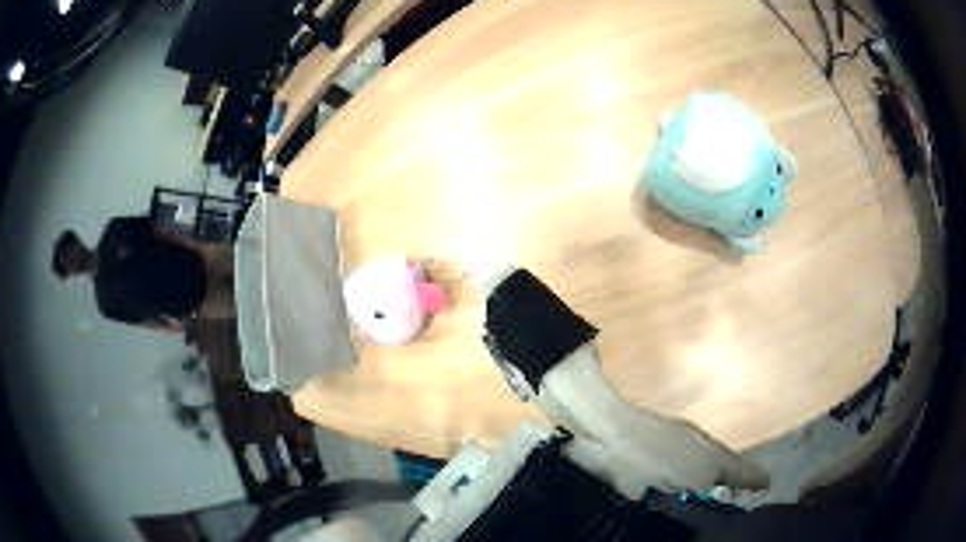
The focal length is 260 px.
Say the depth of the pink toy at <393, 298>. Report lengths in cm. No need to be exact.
30 centimetres

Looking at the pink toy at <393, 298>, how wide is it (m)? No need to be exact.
0.11 metres

